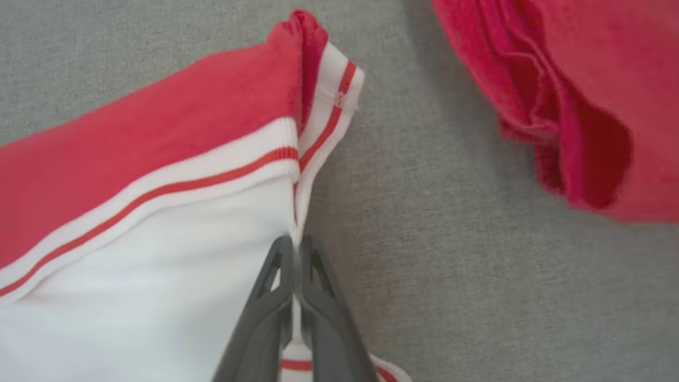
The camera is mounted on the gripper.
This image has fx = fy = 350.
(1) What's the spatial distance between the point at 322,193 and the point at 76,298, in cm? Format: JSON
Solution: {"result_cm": 12}
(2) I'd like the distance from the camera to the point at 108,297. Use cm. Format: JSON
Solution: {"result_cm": 14}
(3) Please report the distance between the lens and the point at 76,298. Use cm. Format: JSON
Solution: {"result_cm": 14}
